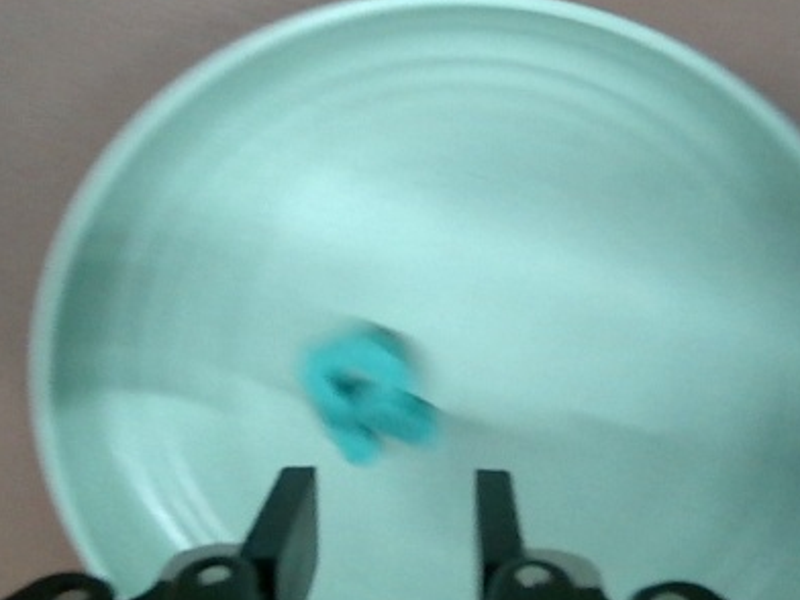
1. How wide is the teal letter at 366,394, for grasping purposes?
Approximately 2.7 centimeters.
